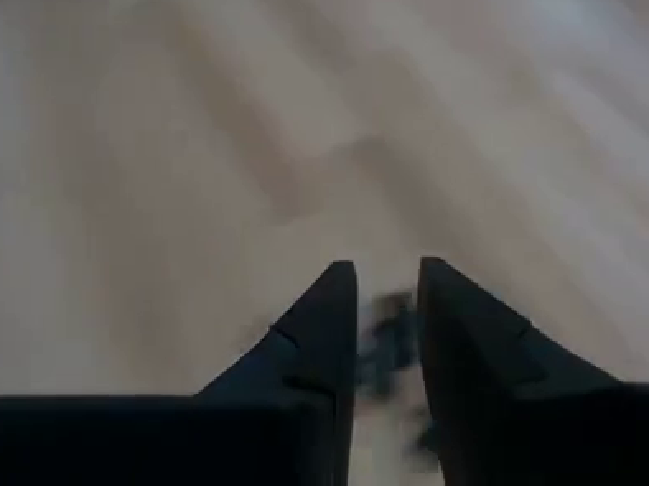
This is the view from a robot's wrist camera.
What translation, sideways and vertical only, points the jaws at the blurred batteries at x=381, y=355? A rough figure will do. Tell me briefly.
Answer:
Move 1 centimetre right and 9 centimetres down to align with the blurred batteries at x=381, y=355.
Would moving the gripper 4 centimetres in its pointing direction leave it still before the blurred batteries at x=381, y=355? (Y/N)
Answer:
Y.
